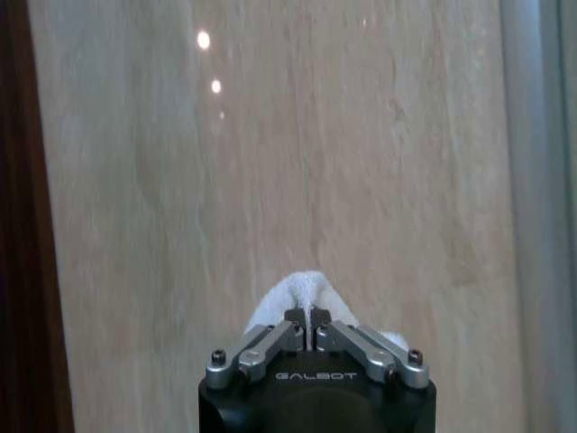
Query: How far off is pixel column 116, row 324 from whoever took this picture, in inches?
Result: Roughly 11.4 inches from the viewpoint.
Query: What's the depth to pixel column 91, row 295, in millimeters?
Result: Estimated at 287 millimeters.
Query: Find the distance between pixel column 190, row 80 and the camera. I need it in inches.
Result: That's 11.5 inches.
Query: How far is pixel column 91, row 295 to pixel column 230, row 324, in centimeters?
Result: Roughly 13.7 centimeters in a straight line.
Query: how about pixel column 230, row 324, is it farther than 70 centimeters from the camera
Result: Nope.
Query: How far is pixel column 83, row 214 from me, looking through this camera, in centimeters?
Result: 28.5 centimeters or so.
